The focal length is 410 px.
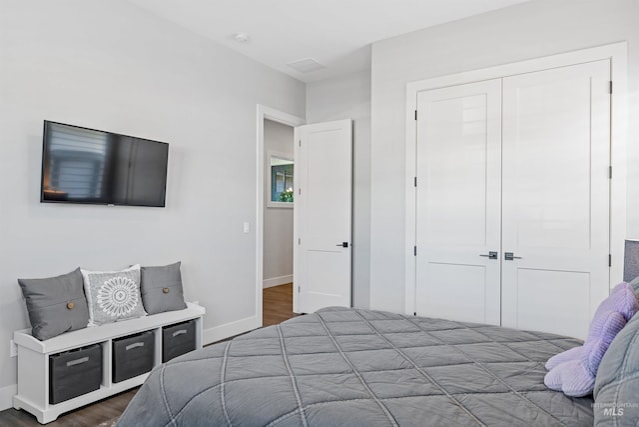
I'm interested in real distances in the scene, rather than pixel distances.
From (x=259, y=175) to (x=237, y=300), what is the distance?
139 centimetres

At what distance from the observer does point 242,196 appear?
173 inches

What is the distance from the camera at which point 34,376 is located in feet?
8.20

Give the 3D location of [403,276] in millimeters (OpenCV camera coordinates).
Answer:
(810, 604, 3910)

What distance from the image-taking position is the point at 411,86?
12.6 ft

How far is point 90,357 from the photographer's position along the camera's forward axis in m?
2.62

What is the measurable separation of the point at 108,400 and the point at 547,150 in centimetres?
369

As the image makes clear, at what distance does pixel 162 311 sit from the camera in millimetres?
3225

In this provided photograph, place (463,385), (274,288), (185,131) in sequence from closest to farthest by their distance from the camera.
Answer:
(463,385), (185,131), (274,288)

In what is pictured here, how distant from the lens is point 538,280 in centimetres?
325

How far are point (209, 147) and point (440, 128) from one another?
2.22 m

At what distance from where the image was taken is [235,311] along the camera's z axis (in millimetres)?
4324

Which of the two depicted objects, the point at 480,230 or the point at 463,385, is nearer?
the point at 463,385

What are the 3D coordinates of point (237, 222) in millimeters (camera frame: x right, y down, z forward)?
(-877, 96, 4336)

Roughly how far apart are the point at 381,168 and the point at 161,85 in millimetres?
2168

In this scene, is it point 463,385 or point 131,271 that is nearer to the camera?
point 463,385

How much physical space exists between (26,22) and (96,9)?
544 mm

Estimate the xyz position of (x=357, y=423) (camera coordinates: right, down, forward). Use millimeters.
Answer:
(111, 604, 1173)

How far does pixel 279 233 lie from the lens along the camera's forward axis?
7.31 meters

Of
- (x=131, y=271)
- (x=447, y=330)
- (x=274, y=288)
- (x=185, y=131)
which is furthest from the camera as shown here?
(x=274, y=288)

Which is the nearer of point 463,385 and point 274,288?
point 463,385

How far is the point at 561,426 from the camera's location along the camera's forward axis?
3.75ft

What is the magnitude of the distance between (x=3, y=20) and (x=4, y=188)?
3.49 ft
